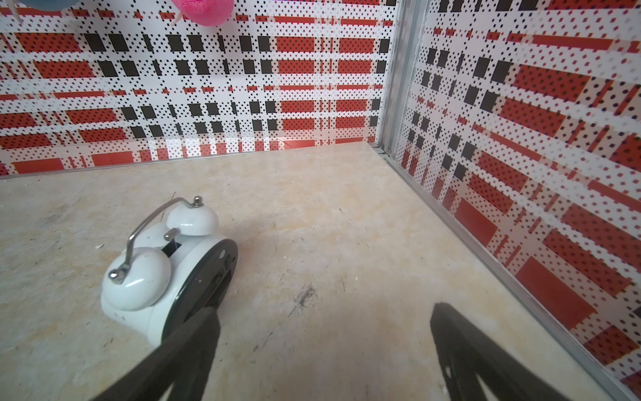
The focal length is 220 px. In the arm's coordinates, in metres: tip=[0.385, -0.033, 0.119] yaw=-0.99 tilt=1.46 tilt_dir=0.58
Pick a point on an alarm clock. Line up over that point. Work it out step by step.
Alarm clock: pixel (170, 274)
Spot straight below the gripper: below the image
Error right in the image ≈ -0.093 m
Error up in the image ≈ 0.037 m
Image right, in the arm's axes = (cos(yaw), sin(yaw)) = (cos(-0.99), sin(-0.99)) = (0.549, -0.836)
Image up, in the arm's axes = (-sin(yaw), cos(yaw)) = (0.836, 0.549)
Move = error right × image right + error up × image up = -0.093 × (0.549, -0.836) + 0.037 × (0.836, 0.549) = (-0.020, 0.098) m
Goal = tip + move = (0.385, -0.033) + (-0.020, 0.098) = (0.365, 0.065) m
Distance to move = √((-0.020)² + 0.098²) = 0.100 m
Already lined up (within 0.02 m)? 0.100 ≥ 0.02, so no
